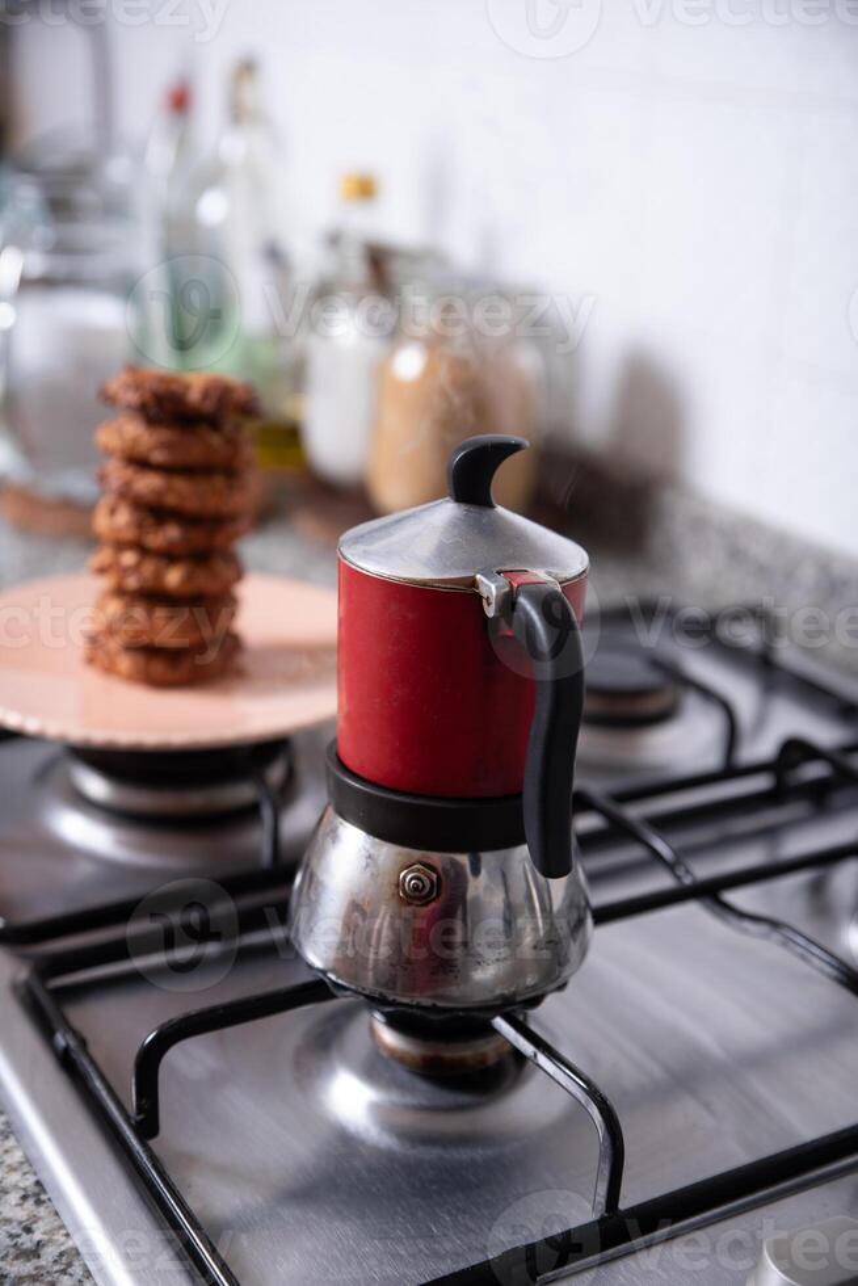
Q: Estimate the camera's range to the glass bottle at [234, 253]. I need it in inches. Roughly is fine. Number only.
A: 57
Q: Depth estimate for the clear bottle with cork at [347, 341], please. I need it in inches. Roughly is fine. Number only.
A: 51
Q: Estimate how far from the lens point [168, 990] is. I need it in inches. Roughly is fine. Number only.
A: 34
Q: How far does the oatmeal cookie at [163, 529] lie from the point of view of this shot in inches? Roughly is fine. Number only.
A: 39
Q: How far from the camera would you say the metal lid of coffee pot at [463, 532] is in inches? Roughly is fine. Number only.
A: 30
